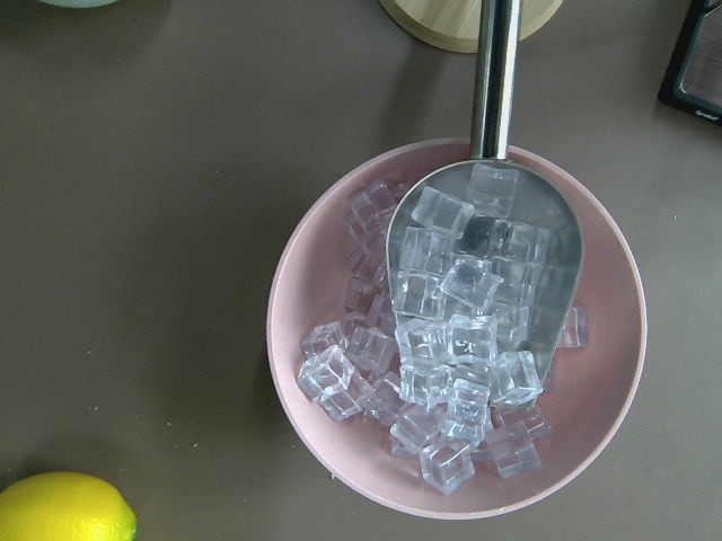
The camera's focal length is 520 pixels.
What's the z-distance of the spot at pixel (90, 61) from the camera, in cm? ~35.9 cm
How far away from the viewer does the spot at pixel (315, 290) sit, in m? ~0.323 m
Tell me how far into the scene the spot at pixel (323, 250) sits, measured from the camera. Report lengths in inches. ~12.3 in
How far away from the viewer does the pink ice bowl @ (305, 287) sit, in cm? ~30.7 cm
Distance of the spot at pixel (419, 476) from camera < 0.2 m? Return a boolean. false
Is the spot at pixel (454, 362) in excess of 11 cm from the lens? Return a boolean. true
